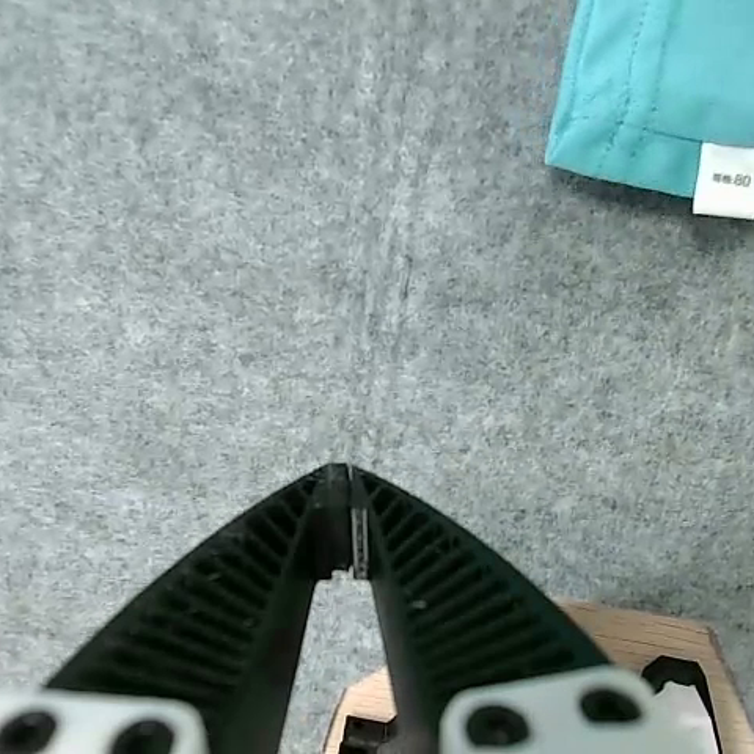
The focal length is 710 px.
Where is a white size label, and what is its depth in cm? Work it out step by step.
Pixel: (731, 176)
Edges: (724, 218), (733, 146)
Size in the image = √((733 − 724)² + (218 − 146)²) = 73 px
Real size ≈ 1.7 cm
Distance from the camera = focal length × real size / size in the image = 710 × 1.7 / 73 = 16.5 cm
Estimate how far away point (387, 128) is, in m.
0.183
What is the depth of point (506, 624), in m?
0.090
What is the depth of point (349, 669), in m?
0.241
